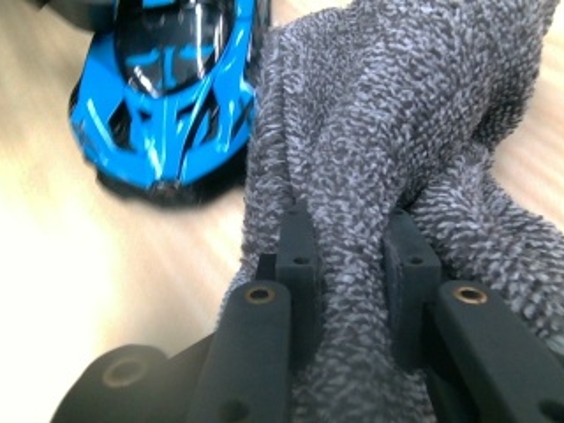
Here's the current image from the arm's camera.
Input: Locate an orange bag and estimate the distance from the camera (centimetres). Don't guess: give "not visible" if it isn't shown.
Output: not visible
Input: Is a grey cloth in the frame? (Y/N)
Output: Y
Input: Distance, point (328, 189) to point (192, 36)? Answer in a sentence.
Output: The estimated distance from point (192, 36) to point (328, 189) is 9.1 cm.
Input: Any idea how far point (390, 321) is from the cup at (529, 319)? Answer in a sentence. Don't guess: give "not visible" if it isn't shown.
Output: not visible
Input: Where along the depth axis is point (293, 194), counting from the camera? Answer in a sentence.
Output: Point (293, 194) sits 9.0 cm from the camera.
